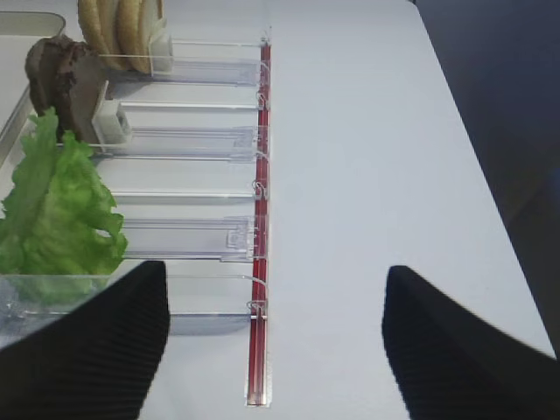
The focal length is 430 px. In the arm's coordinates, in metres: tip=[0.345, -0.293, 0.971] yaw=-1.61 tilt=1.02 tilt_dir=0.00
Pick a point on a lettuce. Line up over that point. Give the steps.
Lettuce: pixel (57, 206)
Spot straight below the gripper: (294, 409)
Offset right in the image ≈ -0.142 m
Offset up in the image ≈ 0.099 m
Image right, in the arm's axes = (cos(yaw), sin(yaw)) = (cos(-1.61), sin(-1.61)) = (-0.039, -0.999)
Image up, in the arm's axes = (-sin(yaw), cos(yaw)) = (0.999, -0.039)
Move = offset right * image right + offset up * image up = -0.142 * (-0.039, -0.999) + 0.099 * (0.999, -0.039) = (0.104, 0.138) m
Goal = tip + move = (0.345, -0.293) + (0.104, 0.138) = (0.449, -0.155) m
Distance to move = sqrt(0.104^2 + 0.138^2) = 0.173 m
Already lined up (within 0.02 m)? 0.173 >= 0.02, so no
